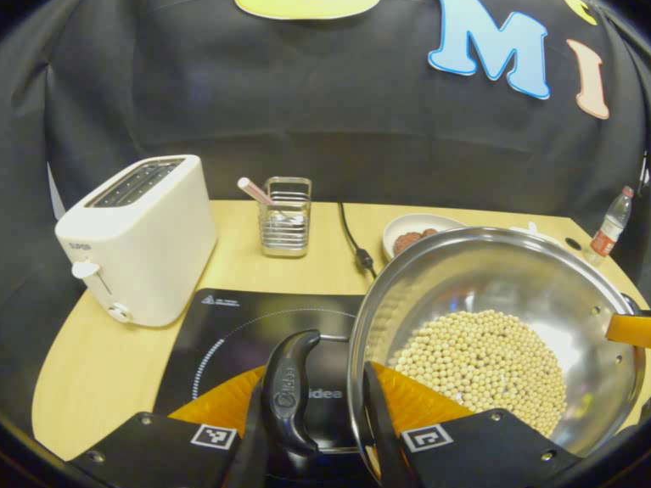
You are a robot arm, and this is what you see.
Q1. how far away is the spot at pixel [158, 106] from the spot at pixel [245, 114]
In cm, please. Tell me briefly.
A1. Looks like 20.3 centimetres.

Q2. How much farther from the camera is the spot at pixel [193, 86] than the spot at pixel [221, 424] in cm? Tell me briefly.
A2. Approximately 34.3 centimetres.

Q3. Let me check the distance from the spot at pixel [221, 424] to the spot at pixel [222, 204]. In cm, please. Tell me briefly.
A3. Straight line: 57.6 centimetres.

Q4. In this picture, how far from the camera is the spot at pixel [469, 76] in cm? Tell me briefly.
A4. Roughly 43.1 centimetres.

